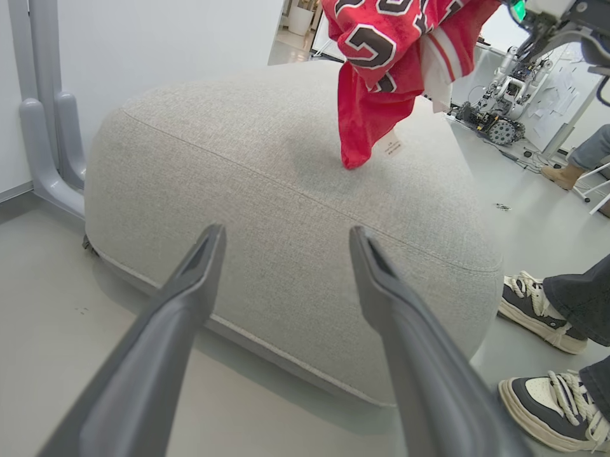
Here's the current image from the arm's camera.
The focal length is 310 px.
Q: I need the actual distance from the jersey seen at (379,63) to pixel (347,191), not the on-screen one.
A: Roughly 13.4 centimetres.
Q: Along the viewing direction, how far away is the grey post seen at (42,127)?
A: Roughly 49.8 centimetres.
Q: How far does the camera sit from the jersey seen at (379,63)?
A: Roughly 25.4 centimetres.
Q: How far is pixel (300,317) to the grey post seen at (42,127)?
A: Roughly 55.9 centimetres.
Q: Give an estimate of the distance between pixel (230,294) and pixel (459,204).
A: Roughly 30.5 centimetres.
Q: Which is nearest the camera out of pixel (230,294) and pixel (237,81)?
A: Pixel (230,294).
